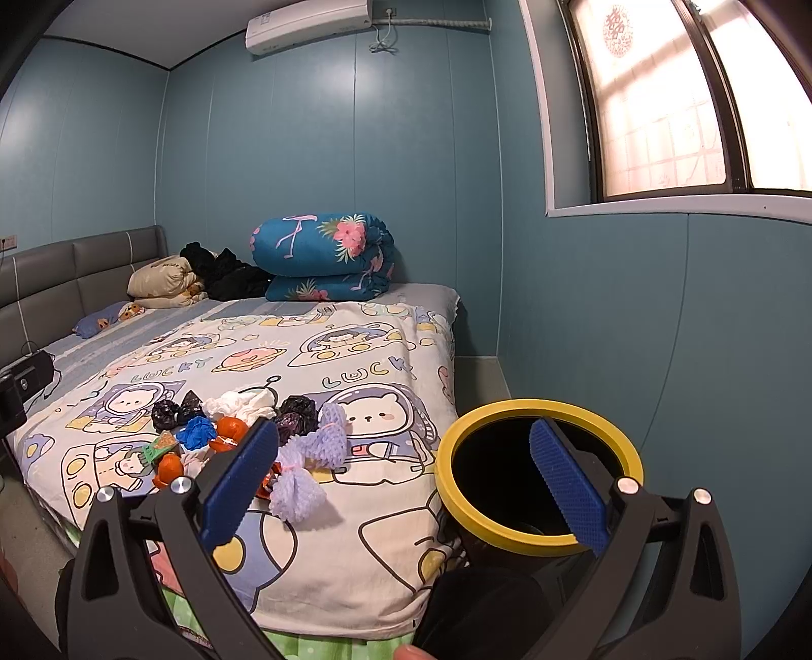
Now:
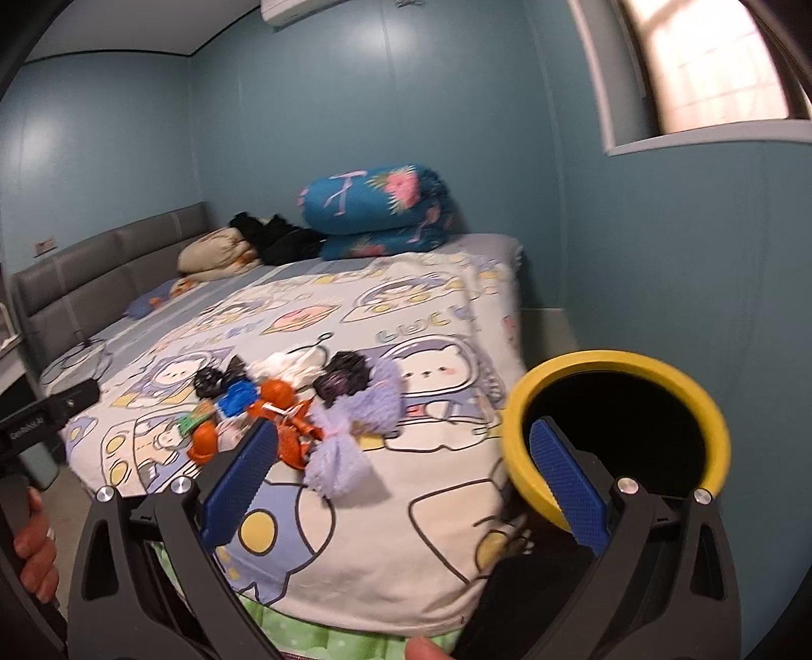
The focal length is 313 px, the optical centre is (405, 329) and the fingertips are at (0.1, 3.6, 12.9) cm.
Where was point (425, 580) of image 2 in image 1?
[378, 588]
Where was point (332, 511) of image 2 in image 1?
[293, 534]
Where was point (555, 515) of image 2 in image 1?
[493, 535]
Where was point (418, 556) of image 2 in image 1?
[371, 569]
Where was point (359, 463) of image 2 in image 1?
[316, 492]
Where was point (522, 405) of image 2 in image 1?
[454, 446]
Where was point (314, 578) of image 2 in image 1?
[281, 592]
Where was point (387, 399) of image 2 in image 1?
[335, 439]
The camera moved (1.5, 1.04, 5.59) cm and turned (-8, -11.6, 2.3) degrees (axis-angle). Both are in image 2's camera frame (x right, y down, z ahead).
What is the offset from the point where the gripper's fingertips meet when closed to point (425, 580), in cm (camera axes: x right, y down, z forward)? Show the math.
Same point in image 1: (378, 588)
Lens distortion: too large to triangulate
Estimated depth ≈ 18.2 cm
Right of the camera ≈ 1.5 cm
Down from the camera ≈ 19.2 cm
Offset = (right, down, depth) − fingertips = (1.5, 19.2, 18.2) − (0.1, 3.6, 12.9) = (1.4, 15.6, 5.3) cm
If I closed now, would that point be between the fingertips? no
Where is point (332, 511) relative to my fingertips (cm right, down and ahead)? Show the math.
Same point in image 1: (293, 534)
Lens distortion: too large to triangulate
Estimated depth ≈ 23.7 cm
Right of the camera ≈ -6.5 cm
Down from the camera ≈ 16.1 cm
Offset = (right, down, depth) − fingertips = (-6.5, 16.1, 23.7) − (0.1, 3.6, 12.9) = (-6.6, 12.5, 10.8) cm
If I closed now, would that point be between the fingertips? no
